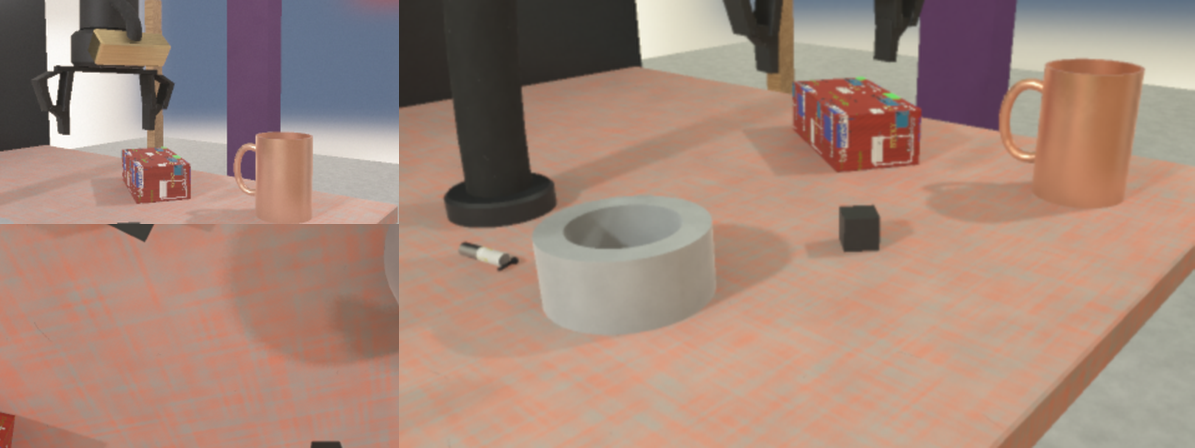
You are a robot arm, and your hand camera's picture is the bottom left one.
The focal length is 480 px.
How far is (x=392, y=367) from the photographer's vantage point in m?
0.274

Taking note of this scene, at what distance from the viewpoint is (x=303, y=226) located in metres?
0.222

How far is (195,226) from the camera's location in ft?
0.737

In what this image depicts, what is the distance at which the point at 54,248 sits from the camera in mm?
234

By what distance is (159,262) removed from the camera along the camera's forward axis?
23.7 centimetres

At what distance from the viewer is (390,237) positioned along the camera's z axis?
217mm

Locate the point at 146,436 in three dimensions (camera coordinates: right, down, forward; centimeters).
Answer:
(-3.4, 6.6, 31.6)

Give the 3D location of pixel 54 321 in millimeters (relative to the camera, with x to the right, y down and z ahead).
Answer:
(-77, -8, 261)

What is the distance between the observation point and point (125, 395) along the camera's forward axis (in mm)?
293

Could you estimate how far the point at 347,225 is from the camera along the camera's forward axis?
0.221m

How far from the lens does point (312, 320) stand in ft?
0.837
